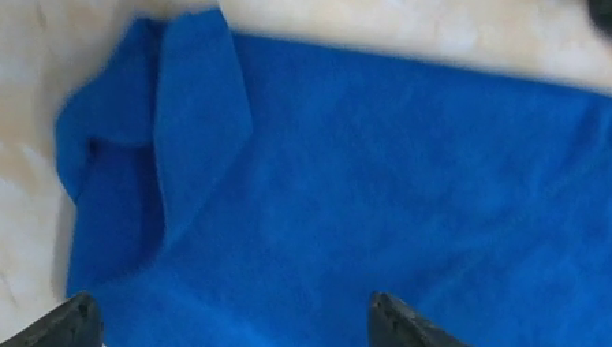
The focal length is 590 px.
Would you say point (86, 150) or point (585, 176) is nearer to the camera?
point (86, 150)

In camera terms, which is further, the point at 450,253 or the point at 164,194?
the point at 450,253

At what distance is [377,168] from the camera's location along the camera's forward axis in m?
0.315

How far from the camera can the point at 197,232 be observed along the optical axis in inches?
11.19

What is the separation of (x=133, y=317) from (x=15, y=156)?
0.310ft

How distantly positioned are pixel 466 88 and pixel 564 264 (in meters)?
0.125

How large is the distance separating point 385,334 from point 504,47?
242 millimetres

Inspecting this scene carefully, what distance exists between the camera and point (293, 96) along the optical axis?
29.7 cm

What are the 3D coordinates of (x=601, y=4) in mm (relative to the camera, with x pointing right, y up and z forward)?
(153, 87, 340)

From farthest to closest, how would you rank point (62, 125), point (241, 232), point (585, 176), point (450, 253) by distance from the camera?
1. point (585, 176)
2. point (450, 253)
3. point (241, 232)
4. point (62, 125)

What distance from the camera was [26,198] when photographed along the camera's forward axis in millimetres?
258

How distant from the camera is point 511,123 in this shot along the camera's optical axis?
33.8 cm

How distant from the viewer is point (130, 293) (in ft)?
0.905

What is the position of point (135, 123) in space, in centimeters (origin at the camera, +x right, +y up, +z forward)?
(-7.4, 2.2, 25.2)

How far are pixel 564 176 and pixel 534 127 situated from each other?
1.40 inches

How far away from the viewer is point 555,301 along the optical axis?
1.196ft

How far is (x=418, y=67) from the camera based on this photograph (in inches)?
12.50

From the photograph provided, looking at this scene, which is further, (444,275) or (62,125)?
(444,275)

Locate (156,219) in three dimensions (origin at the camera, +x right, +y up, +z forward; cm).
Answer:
(-7.1, -2.1, 27.0)

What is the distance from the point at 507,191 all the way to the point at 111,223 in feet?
0.705

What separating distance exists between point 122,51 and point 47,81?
1.43 inches

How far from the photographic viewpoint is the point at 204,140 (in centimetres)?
26.5

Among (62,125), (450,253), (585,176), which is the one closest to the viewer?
(62,125)
